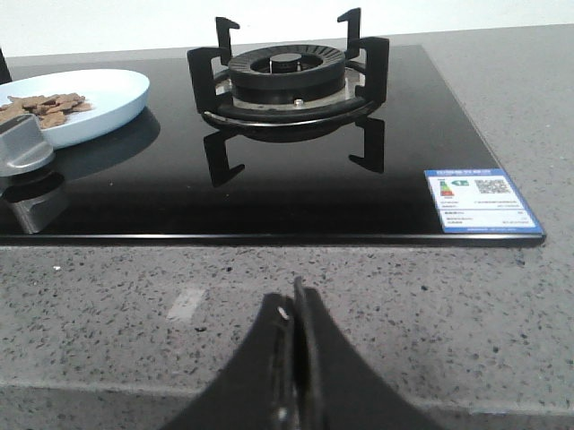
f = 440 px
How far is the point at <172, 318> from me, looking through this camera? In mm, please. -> 194 millimetres
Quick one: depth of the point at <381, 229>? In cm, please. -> 22.9 centimetres
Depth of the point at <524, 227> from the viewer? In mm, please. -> 220 millimetres
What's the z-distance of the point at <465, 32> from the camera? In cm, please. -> 62.9 centimetres
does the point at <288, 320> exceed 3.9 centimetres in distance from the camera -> Yes
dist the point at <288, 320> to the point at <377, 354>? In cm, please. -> 8.8 centimetres
